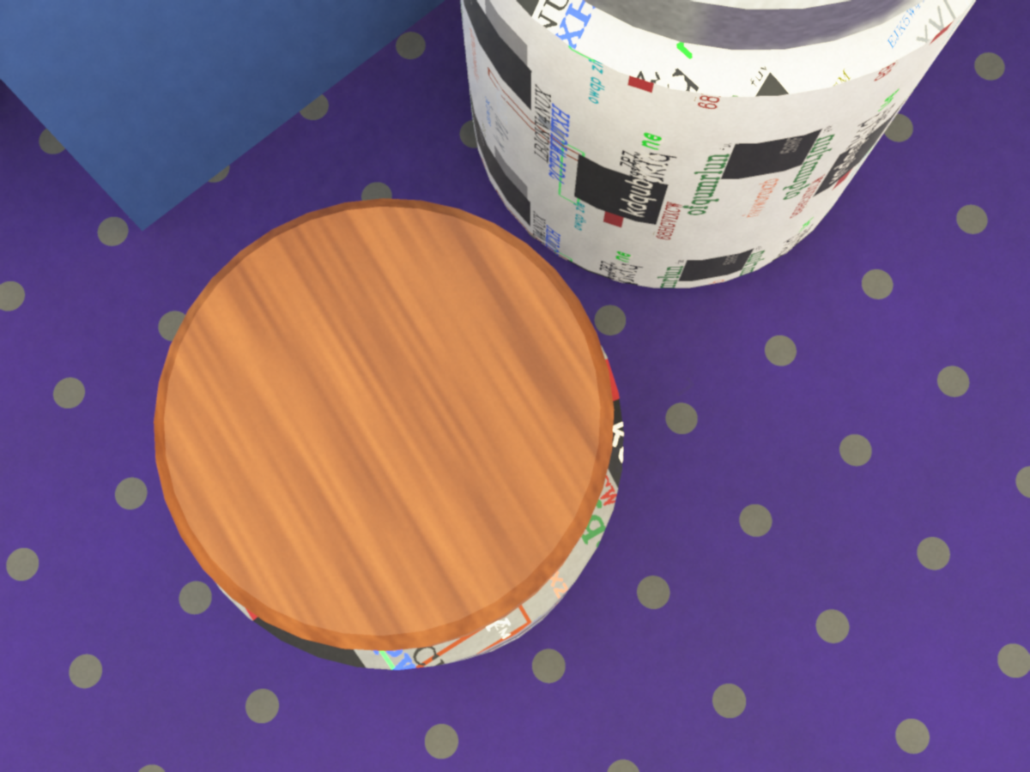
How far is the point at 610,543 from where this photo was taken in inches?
10.18

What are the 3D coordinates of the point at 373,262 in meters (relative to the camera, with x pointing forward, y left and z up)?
(0.169, 0.020, 0.017)

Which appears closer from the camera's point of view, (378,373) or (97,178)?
(378,373)

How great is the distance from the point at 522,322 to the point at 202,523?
0.168 ft

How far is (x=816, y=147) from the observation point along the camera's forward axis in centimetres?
19.7

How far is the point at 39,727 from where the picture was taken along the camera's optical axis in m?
0.252

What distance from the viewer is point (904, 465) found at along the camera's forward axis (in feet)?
0.858

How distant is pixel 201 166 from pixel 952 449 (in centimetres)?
17.7

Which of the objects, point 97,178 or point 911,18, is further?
point 97,178

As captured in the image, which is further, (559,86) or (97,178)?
(97,178)

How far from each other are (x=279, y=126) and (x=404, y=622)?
0.514 ft

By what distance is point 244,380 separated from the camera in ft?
0.545

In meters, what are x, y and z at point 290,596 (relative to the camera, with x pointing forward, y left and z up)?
(0.160, 0.030, -0.028)

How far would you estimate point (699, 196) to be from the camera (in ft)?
0.691

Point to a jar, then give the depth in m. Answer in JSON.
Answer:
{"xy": [390, 434], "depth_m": 0.164}

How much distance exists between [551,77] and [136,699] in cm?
15.6

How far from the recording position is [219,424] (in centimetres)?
16.5

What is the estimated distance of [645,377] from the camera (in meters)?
0.266
